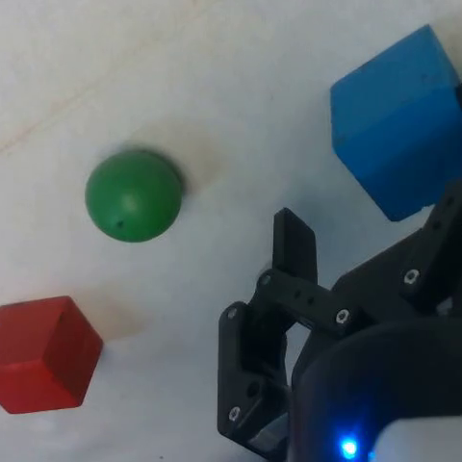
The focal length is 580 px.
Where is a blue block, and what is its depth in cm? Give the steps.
Position in the image: (403, 137)
Endpoints: (344, 164), (456, 98)
Size in the image = √((456 − 344)² + (164 − 98)²) = 130 px
Real size ≈ 4.6 cm
Depth = focal length × real size / size in the image = 580 × 4.6 / 130 = 20.5 cm
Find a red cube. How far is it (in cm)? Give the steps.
Position in the image: (50, 346)
Endpoints: (50, 298), (50, 409)
Size in the image = 409 − 298 = 111 px
Real size ≈ 6.6 cm
Depth = focal length × real size / size in the image = 580 × 6.6 / 111 = 34.5 cm
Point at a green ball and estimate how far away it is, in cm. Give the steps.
Position in the image: (134, 192)
Endpoints: (92, 217), (178, 174)
Size in the image = √((178 − 92)² + (217 − 174)²) = 96 px
Real size ≈ 4.4 cm
Depth = focal length × real size / size in the image = 580 × 4.4 / 96 = 26.6 cm
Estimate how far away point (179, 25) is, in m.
0.25
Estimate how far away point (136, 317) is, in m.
0.38
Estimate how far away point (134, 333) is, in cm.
38.7
